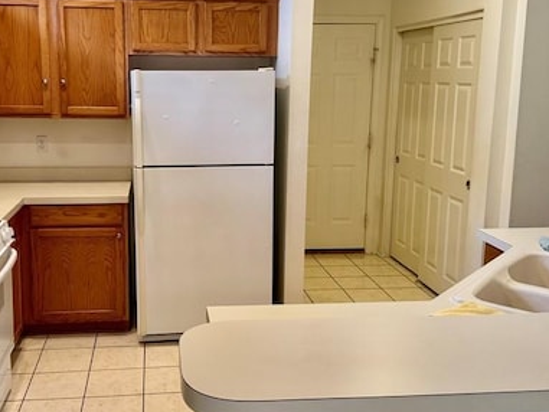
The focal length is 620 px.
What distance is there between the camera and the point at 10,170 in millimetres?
3906

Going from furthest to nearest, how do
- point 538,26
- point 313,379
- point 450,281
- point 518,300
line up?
point 450,281 → point 538,26 → point 518,300 → point 313,379

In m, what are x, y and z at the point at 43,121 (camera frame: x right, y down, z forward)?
(-1.51, -0.55, 3.91)

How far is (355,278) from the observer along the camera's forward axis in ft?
15.8

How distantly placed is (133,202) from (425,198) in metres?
2.16

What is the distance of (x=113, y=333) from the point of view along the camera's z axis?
3711mm

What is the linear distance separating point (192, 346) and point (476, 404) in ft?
1.46

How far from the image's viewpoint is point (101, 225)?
139 inches

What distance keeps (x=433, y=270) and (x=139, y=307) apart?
215cm

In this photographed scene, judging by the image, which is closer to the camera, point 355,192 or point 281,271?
point 281,271

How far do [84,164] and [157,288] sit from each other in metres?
1.07

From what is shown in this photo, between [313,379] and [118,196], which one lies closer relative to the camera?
[313,379]

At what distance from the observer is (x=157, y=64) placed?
3.99 m

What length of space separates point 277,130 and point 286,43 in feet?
1.69

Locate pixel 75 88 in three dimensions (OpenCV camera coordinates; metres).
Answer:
(-1.21, -0.71, 3.64)

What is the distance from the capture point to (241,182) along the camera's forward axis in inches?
138

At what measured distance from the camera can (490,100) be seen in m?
3.60

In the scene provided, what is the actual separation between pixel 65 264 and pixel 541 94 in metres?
2.82

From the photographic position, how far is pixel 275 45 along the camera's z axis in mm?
3817

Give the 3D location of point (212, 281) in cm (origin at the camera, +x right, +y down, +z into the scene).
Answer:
(-37, 44, 359)

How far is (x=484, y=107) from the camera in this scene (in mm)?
3646

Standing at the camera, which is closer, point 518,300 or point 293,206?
point 518,300

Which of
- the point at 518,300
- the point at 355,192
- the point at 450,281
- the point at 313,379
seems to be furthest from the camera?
the point at 355,192
